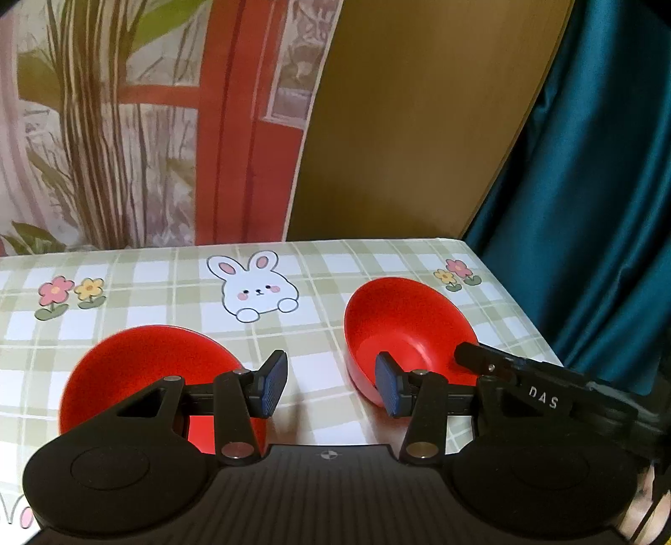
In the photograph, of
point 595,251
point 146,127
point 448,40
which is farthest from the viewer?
point 595,251

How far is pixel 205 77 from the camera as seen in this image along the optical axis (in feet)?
0.718

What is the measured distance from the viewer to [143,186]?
0.904ft

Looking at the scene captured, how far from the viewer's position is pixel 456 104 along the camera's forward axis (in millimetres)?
334

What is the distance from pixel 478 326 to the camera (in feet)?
1.061

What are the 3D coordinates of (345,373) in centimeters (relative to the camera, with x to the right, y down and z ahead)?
(1.2, 7.3, 24.2)

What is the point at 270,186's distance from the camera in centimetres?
32.3

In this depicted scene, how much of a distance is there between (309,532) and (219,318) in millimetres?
232

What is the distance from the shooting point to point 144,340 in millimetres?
164

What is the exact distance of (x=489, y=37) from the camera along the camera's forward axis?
0.263m

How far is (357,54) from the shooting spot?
0.271 m

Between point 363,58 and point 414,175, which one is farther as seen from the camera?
point 414,175

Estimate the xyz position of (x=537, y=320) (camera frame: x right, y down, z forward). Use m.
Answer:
(0.347, 0.066, 0.440)

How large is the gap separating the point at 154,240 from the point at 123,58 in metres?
0.215

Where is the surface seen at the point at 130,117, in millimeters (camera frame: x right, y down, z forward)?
(-183, -150, 217)

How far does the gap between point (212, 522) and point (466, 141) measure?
1.496ft

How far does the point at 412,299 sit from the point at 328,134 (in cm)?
21.2

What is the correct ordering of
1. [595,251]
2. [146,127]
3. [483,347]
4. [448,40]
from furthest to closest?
[595,251] > [448,40] > [146,127] > [483,347]

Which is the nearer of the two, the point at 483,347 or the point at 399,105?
the point at 483,347

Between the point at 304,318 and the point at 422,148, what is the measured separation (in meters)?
0.275

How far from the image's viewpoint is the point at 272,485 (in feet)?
0.151

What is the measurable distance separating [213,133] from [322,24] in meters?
0.145

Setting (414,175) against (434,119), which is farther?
(414,175)
